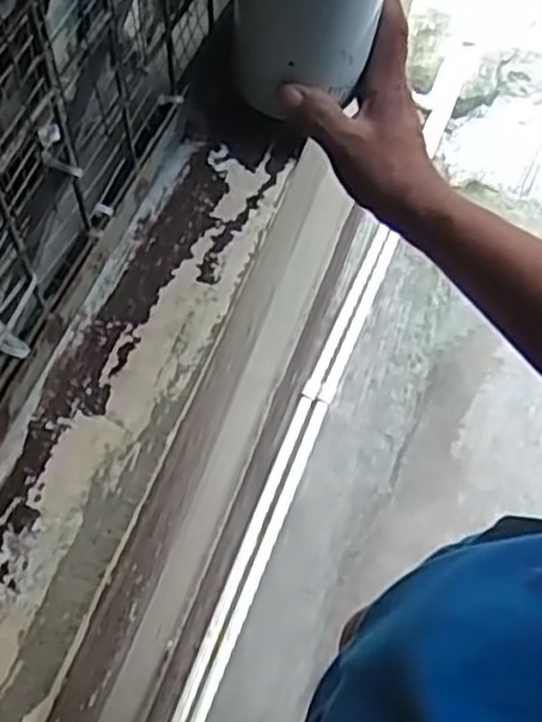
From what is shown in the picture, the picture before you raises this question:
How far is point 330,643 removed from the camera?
136.6 centimetres

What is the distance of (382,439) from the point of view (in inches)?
60.04

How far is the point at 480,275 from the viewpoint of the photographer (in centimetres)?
52.4

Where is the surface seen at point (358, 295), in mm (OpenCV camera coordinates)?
(167, -129, 1566)

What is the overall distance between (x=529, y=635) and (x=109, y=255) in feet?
0.97

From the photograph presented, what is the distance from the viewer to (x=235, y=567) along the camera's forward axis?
4.157 feet

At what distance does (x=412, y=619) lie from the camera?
1.495 feet

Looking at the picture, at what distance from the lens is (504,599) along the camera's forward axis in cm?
42.9

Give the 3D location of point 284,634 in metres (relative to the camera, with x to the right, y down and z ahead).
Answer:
(0.018, 0.437, 1.342)

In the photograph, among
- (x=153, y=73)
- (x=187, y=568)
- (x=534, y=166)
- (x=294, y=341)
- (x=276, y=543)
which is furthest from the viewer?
(x=534, y=166)

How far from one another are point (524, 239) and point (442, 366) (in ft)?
3.76

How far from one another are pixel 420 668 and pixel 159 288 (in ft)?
0.80

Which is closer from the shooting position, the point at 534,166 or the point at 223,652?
the point at 223,652

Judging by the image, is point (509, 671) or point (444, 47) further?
point (444, 47)

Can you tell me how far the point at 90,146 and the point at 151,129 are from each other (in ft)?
0.22

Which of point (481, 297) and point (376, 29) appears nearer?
point (376, 29)

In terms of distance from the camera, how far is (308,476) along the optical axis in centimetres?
141.4

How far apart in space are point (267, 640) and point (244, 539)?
179 mm

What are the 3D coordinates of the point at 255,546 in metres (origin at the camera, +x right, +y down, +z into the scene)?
(-0.027, 0.288, 1.288)

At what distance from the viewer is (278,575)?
1371mm

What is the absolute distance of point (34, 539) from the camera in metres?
0.40

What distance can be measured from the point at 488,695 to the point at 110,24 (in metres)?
0.35

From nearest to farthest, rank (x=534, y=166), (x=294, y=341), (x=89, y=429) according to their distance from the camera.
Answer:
(x=89, y=429), (x=294, y=341), (x=534, y=166)
